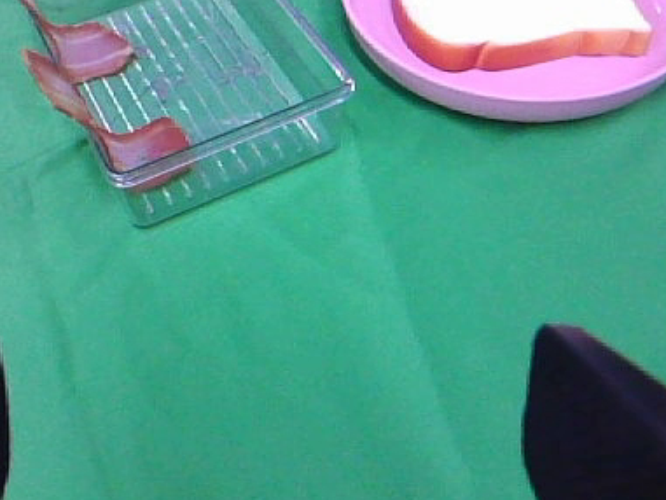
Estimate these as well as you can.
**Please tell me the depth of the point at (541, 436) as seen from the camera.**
4.7 inches.

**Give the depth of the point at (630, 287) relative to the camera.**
16.6 inches.

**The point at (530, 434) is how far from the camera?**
4.9 inches.

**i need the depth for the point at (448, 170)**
18.2 inches.

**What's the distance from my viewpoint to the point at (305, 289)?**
16.5 inches.

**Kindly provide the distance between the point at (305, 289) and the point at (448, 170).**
4.2 inches.

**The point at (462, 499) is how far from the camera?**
14.4 inches.

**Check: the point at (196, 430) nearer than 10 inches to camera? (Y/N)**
N.

